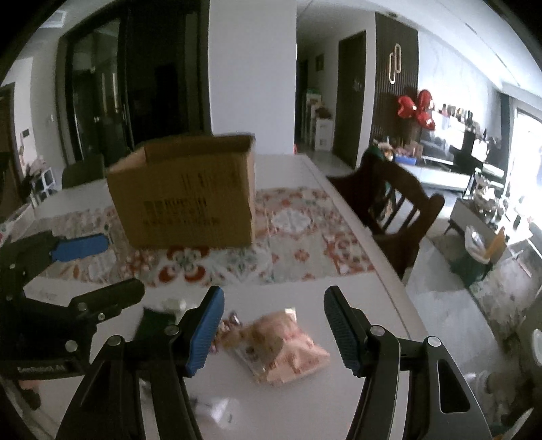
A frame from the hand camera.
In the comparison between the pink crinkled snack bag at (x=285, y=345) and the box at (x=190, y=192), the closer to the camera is the pink crinkled snack bag.
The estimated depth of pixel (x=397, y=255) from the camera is 0.42 metres.
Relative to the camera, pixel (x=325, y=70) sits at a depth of 2.94 metres.
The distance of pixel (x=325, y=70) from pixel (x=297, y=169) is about 3.78 metres.
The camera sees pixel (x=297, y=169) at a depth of 0.62 metres.
